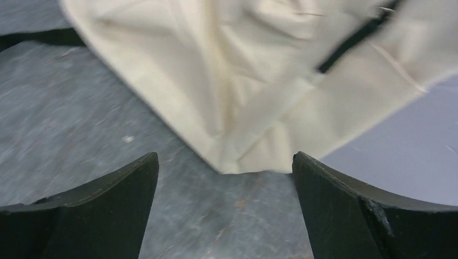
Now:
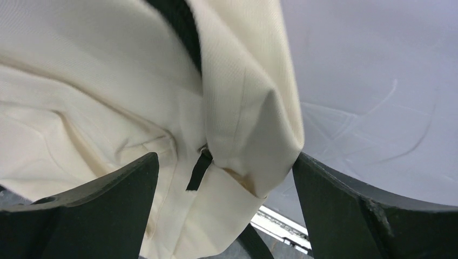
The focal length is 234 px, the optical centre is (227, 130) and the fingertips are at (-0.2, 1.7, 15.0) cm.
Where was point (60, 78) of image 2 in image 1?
out of view
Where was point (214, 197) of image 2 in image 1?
[349, 84]
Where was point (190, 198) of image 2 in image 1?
[309, 84]
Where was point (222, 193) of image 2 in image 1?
[362, 79]
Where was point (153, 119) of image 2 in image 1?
out of view
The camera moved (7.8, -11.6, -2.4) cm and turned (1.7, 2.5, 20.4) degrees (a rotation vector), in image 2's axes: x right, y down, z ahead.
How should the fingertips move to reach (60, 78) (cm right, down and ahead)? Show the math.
Match in image 1: out of view, so can't triangulate
Depth by eye ≈ 17.7 cm
Right of the camera ≈ -12.8 cm
Down from the camera ≈ -4.0 cm
From the fingertips = (right, down, depth) - fingertips = (-12.8, -4.0, 17.7) - (-0.2, 1.7, 15.0) = (-12.6, -5.7, 2.7) cm
Between the fingers? no
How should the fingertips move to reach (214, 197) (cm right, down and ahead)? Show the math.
Match in image 1: (349, 84)
Lens distortion: small
Without the rotation = (349, 84) rotated by (-1.7, -2.5, -20.4) degrees = (314, 55)
Disparity in y = 55 - 197 = -142 px
Pixels from centre = 55 - 130 = -75 px
Depth = (focal length * move down - pixels from centre * move ahead) / disparity = (234 * (-11.6) - (-75) * (-2.4)) / (-142) = (-2714.4 - 180) / (-142) = -2894.4 / (-142) = 20.4 cm
Right of the camera = (x - centre x) * depth / focal length = (214 - 227) * 20.4 / 234 = -1.1 cm
Down from the camera = (y - centre y) * depth / focal length = (197 - 130) * 20.4 / 234 = 5.8 cm
From the fingertips = (right, down, depth) - fingertips = (-1.1, 5.8, 20.4) - (-0.2, 1.7, 15.0) = (-0.9, 4.1, 5.4) cm
Between the fingers? no
